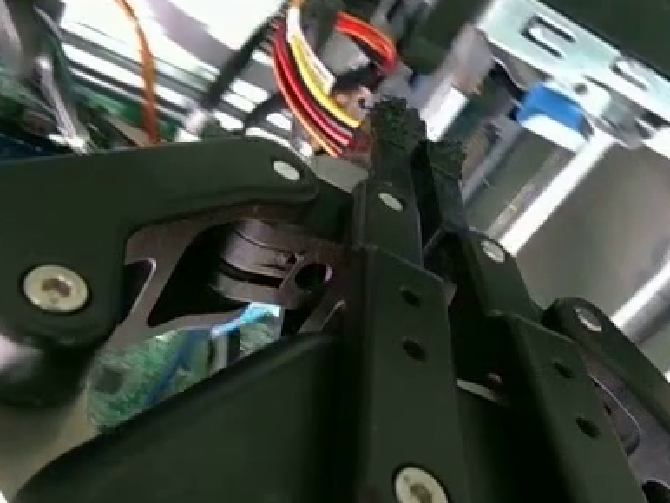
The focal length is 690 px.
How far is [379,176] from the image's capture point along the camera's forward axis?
5.05 inches

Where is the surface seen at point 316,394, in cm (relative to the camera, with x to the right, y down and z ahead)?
(-0.2, 1.6, 8.0)

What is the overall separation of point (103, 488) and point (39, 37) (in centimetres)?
16.2

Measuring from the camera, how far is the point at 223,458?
0.223 feet

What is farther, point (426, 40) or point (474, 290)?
point (426, 40)

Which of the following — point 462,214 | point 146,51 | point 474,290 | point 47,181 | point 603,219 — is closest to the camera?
point 47,181

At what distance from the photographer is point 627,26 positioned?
0.457 ft

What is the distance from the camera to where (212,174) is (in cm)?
10.1

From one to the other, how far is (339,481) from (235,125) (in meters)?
0.285

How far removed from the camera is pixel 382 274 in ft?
0.307

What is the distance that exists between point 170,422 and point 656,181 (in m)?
0.208

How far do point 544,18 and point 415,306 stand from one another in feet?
0.269

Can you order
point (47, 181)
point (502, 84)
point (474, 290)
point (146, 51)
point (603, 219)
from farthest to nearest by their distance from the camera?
point (146, 51)
point (603, 219)
point (502, 84)
point (474, 290)
point (47, 181)

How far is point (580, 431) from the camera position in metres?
0.084

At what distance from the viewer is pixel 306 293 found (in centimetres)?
11.6

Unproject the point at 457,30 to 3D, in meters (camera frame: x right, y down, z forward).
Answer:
(0.026, -0.047, 0.142)

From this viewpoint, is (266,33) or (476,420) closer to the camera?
(476,420)

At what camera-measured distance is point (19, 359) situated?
0.216 ft

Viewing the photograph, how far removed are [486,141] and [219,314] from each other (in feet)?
0.324

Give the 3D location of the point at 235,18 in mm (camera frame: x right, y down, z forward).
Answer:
(-45, -106, 306)

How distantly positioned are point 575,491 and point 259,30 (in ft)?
0.746

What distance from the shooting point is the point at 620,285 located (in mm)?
233
